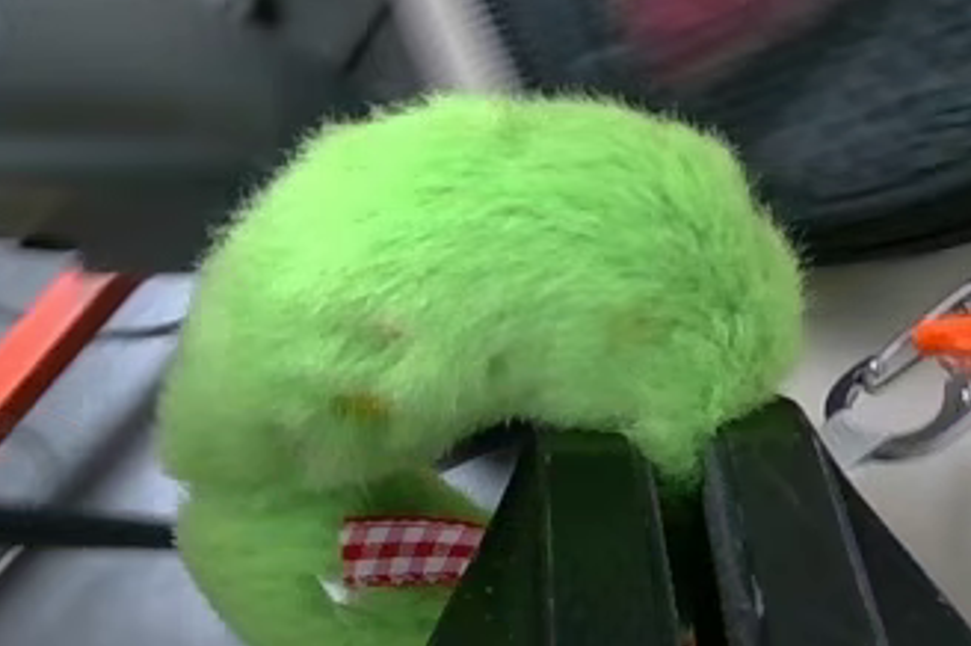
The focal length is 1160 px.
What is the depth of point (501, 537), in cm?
7.6
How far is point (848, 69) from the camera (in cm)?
14.2
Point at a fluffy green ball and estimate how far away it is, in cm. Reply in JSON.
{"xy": [469, 318], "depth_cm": 8.4}
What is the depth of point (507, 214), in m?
0.084
